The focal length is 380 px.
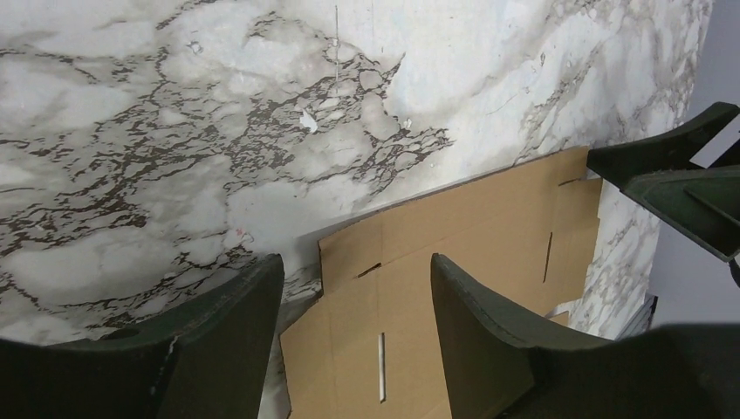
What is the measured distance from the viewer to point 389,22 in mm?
162

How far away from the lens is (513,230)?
0.275 meters

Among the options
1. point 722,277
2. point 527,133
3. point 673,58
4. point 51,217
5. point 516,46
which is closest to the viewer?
point 51,217

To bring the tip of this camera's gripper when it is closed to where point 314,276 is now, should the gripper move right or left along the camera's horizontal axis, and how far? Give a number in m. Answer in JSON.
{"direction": "left", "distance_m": 0.019}

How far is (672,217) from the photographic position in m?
0.258

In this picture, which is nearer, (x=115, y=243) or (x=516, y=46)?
(x=115, y=243)

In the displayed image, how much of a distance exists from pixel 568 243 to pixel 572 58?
0.165 meters

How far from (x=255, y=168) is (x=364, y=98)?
57mm

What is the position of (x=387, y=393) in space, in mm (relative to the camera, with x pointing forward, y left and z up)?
(219, -8, -104)

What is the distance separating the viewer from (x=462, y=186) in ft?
0.728

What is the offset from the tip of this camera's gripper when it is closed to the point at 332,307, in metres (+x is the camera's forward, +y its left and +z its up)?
(0.028, 0.012, -0.025)

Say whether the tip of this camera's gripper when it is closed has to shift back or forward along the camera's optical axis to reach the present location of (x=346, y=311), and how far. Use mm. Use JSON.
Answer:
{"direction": "forward", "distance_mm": 35}

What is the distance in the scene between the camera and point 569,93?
11.35 inches

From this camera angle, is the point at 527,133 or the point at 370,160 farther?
the point at 527,133

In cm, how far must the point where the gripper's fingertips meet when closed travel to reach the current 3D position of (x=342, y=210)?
2.9

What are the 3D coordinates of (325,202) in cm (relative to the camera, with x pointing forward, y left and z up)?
(16.2, 2.0, 0.5)

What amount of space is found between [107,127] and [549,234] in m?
0.311

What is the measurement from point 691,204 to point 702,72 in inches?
17.65

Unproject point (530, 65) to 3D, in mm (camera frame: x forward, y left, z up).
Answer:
(242, -101, 96)

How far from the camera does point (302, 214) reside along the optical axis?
15.6cm

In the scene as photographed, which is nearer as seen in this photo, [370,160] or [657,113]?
[370,160]

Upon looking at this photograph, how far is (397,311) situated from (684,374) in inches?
7.11

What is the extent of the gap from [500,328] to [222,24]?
11.9cm

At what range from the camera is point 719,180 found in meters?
0.246

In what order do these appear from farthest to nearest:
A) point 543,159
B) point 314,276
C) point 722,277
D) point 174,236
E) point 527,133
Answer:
point 722,277
point 543,159
point 527,133
point 314,276
point 174,236

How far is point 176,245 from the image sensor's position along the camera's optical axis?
0.413 feet

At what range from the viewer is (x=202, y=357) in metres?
0.077
